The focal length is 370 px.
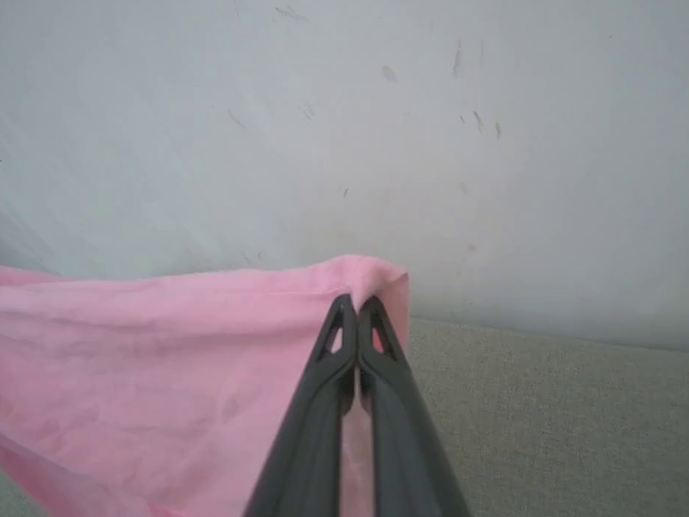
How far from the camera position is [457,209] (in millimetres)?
406

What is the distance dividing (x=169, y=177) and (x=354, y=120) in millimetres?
328

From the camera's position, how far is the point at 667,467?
262 millimetres

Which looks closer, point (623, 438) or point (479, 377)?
point (623, 438)

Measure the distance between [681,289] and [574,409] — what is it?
7.83 inches

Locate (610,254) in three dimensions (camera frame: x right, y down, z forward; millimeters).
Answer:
(282, -5, 374)

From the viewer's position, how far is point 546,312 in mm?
470

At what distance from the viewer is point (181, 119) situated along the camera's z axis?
0.462m

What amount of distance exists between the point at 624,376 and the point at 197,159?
55.0 cm

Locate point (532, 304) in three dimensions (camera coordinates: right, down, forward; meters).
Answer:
(0.245, 0.060, 0.470)

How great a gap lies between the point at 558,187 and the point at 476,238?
4.20 inches

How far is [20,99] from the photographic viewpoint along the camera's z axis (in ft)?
1.814

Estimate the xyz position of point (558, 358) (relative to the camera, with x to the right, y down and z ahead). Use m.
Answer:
(0.214, 0.100, 0.356)

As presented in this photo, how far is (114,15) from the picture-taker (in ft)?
1.273

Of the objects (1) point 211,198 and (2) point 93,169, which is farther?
(2) point 93,169

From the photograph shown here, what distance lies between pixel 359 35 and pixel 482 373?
337 mm

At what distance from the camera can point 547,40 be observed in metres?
0.265

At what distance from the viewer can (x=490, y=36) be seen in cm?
27.7

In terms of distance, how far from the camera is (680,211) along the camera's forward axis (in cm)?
31.5

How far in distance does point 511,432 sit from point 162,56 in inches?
20.30

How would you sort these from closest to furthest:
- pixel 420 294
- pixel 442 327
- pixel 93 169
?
1. pixel 442 327
2. pixel 420 294
3. pixel 93 169

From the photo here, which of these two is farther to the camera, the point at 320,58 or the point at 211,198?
the point at 211,198

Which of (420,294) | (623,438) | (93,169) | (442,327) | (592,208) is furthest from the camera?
(93,169)
